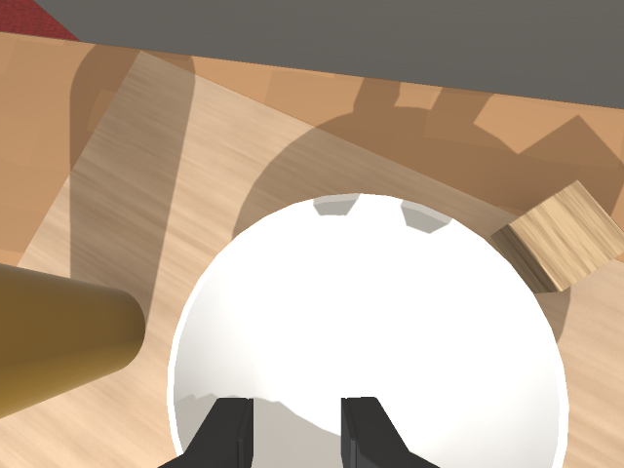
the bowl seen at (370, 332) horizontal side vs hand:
right
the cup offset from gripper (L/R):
left: 3.9 inches
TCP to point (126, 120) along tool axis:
6.1 inches
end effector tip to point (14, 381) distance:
4.2 inches
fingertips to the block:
right: 4.4 inches, up: 2.0 inches, forward: 2.2 inches
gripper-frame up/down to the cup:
up: 0.7 inches
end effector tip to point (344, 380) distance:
3.8 inches
